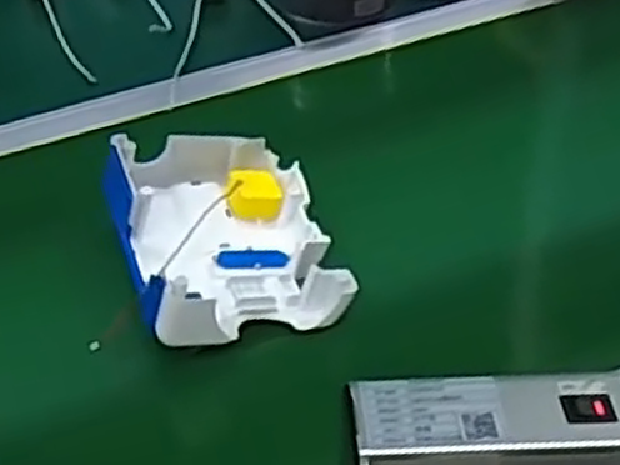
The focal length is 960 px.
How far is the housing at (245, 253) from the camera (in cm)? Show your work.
Edge pixels: (129, 274), (353, 275)
Actual span ≈ 16.6 cm
Span in pixels = √((353 − 129)² + (275 − 274)²) = 224 px
Depth = focal length × actual span / span in pixels = 960 × 16.6 / 224 = 71.1 cm
